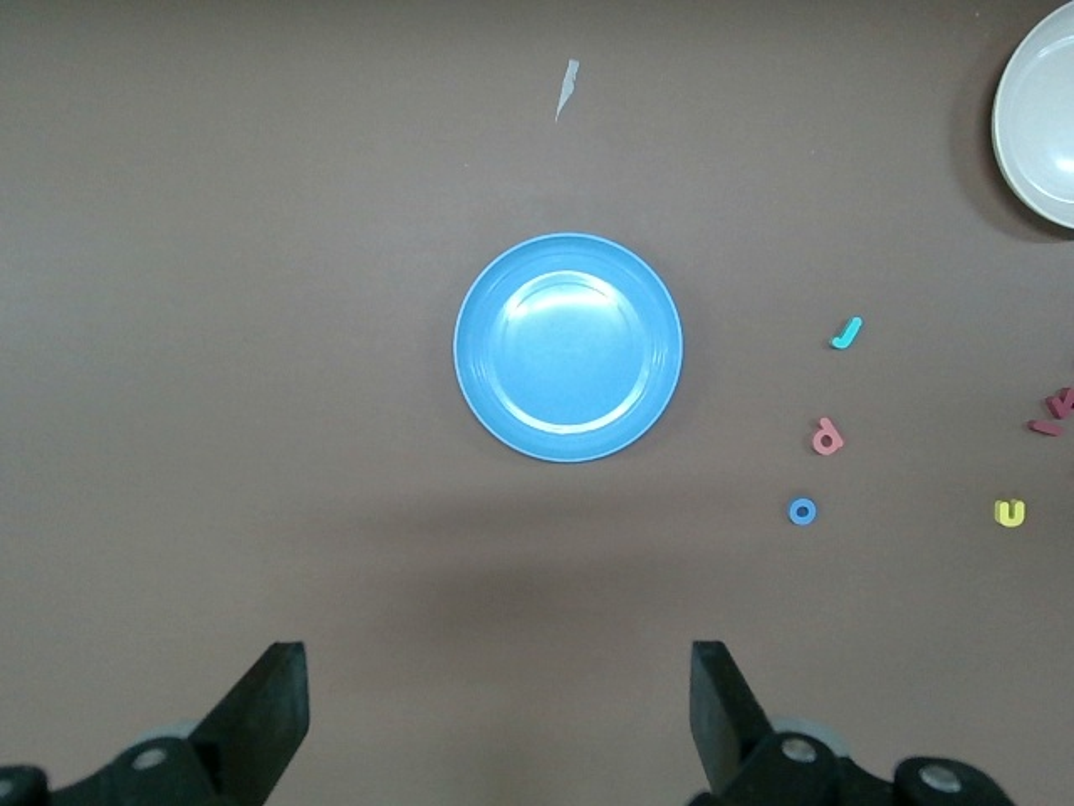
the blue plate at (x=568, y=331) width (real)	19.7 cm
